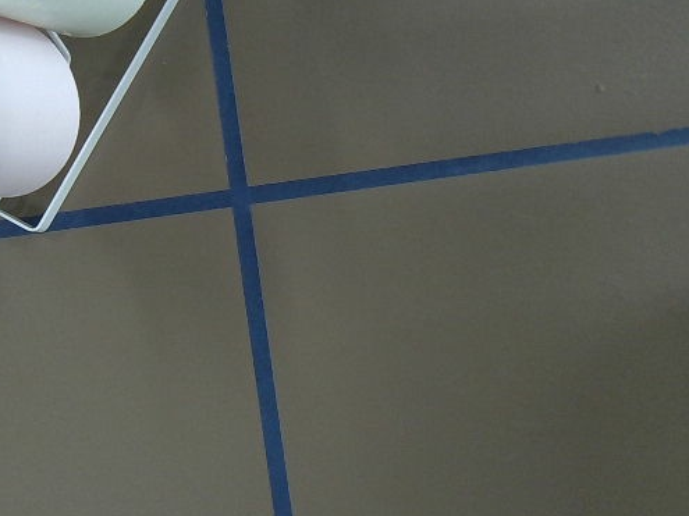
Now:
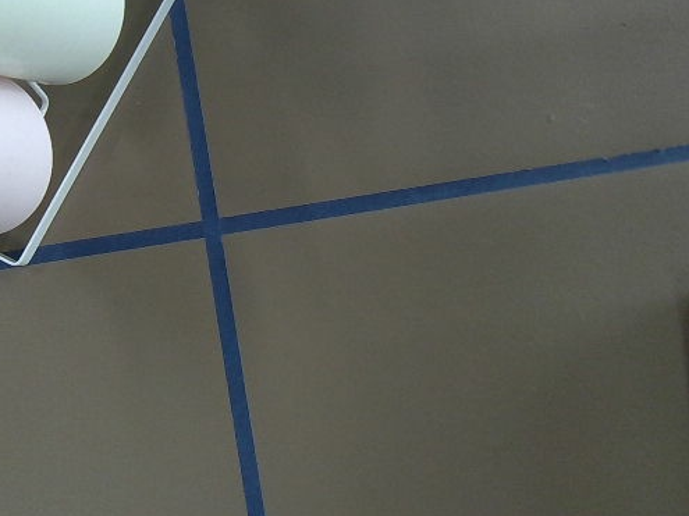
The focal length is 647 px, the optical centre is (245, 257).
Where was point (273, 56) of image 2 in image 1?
[308, 16]
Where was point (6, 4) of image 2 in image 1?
out of view
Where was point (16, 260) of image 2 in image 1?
[33, 226]
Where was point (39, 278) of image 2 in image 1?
[58, 246]
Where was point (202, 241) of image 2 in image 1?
[229, 210]
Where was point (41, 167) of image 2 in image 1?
[67, 124]
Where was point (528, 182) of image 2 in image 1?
[573, 156]
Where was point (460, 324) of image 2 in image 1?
[497, 303]
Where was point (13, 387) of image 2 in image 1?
[29, 359]
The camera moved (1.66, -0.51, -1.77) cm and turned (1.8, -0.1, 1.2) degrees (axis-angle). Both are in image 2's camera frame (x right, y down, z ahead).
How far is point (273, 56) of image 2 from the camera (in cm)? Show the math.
Same point in image 1: (308, 16)
Lens distortion: small
Without the rotation = (308, 16) rotated by (-1.8, 0.1, -1.2) degrees = (304, 38)
Shift in x = 304 - 273 = 31 px
Pixels from centre = 304 - 245 = 59 px
Depth = (focal length * move right - pixels from centre * move ahead) / shift = (647 * 1.66 - 59 * (-1.77)) / 31 = (1074.02 - (-104.43)) / 31 = 1178.45 / 31 = 38.0 cm
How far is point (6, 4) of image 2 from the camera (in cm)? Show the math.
Same point in image 1: out of view, so can't triangulate
Depth ≈ 23.3 cm
